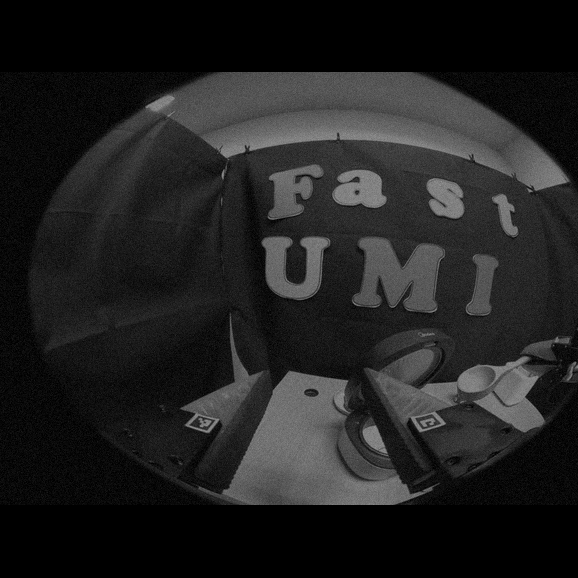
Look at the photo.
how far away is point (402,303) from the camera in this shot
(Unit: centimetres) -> 69.4 centimetres
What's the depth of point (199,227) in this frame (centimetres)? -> 82.8 centimetres
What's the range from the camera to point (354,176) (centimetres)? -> 72.2 centimetres
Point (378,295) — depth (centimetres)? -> 73.1 centimetres
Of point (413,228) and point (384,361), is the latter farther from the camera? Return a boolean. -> false
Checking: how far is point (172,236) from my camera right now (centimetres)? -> 67.7 centimetres
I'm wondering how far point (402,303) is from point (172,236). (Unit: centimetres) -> 101.3 centimetres
